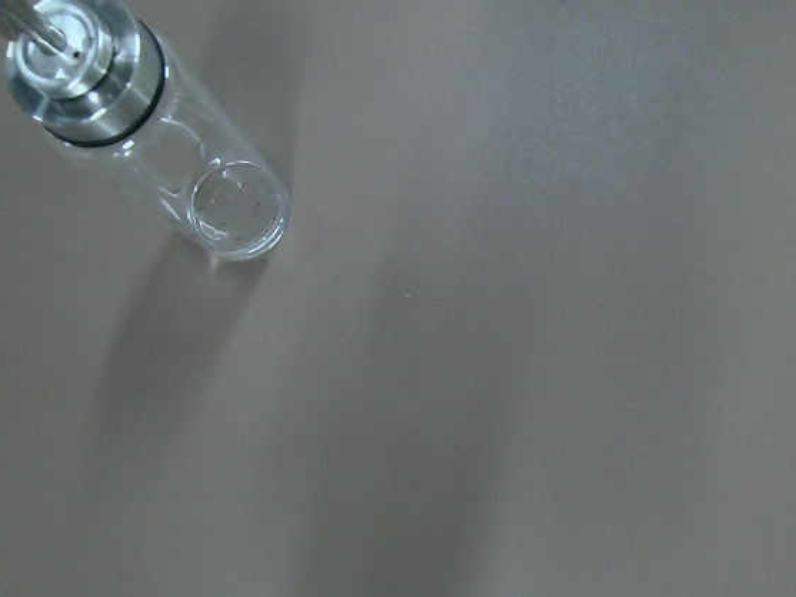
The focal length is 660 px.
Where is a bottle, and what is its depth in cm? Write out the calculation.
Position in the image: (120, 106)
Opposite edges: (80, 165), (188, 71)
Span in the image = sqrt((188 - 80)^2 + (165 - 71)^2) = 143 px
Physical span: about 5.5 cm
Depth = focal length * physical span / span in the image = 660 * 5.5 / 143 = 25.4 cm
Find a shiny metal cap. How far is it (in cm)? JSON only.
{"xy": [92, 92], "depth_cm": 22.6}
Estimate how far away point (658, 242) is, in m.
0.371
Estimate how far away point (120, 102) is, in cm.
23.1
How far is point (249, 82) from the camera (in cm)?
40.0
